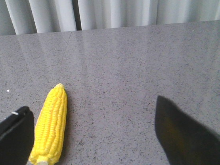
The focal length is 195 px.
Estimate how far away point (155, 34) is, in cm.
65.8
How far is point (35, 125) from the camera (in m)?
0.37
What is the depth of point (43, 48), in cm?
65.1
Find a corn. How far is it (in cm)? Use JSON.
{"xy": [50, 127], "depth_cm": 31.2}
